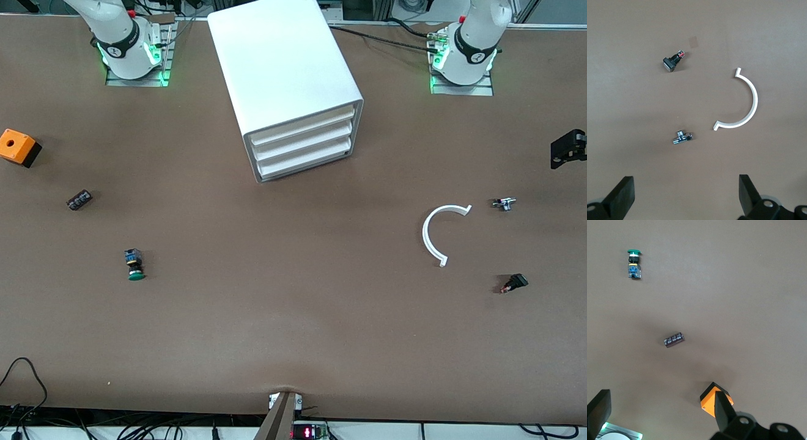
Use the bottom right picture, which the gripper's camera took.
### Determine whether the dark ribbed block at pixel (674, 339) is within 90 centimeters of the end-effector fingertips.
Yes.

